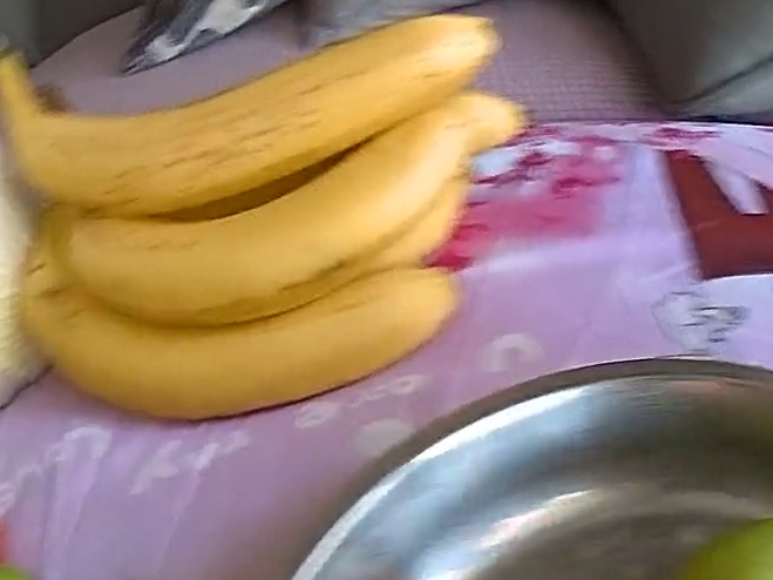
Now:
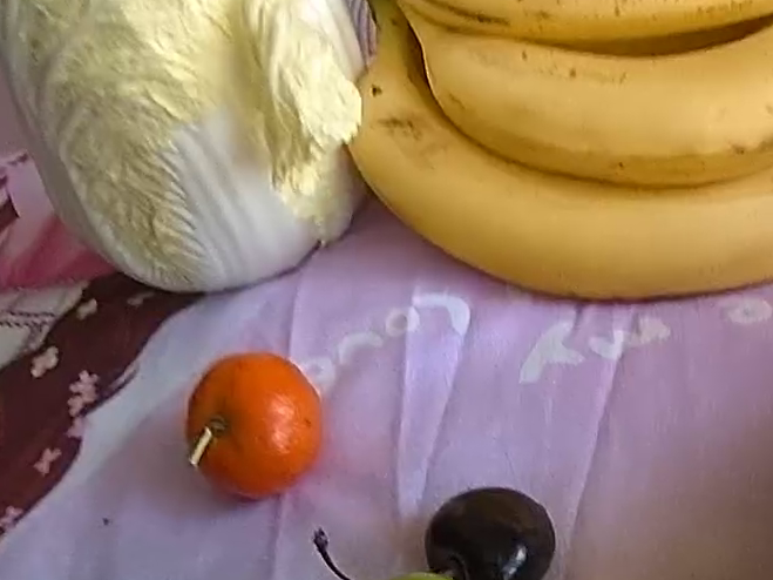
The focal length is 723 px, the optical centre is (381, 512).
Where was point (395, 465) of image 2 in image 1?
[42, 566]
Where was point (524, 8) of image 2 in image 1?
[113, 200]
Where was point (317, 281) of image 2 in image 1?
[12, 418]
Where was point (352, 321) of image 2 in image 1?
[28, 453]
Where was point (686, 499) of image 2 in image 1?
[230, 578]
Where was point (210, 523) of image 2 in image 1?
out of view
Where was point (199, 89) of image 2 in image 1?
out of view
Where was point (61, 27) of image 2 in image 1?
out of view
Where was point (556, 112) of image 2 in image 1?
[142, 281]
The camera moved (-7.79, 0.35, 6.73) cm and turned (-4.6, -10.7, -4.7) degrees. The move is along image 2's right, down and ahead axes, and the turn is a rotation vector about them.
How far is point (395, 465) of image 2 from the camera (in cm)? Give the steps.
In image 1: (42, 566)
Lens distortion: too large to triangulate
Depth by eye ~ 18.8 cm
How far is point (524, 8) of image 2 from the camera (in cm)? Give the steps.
In image 1: (113, 200)
Lens distortion: too large to triangulate
Depth by eye ~ 15.8 cm
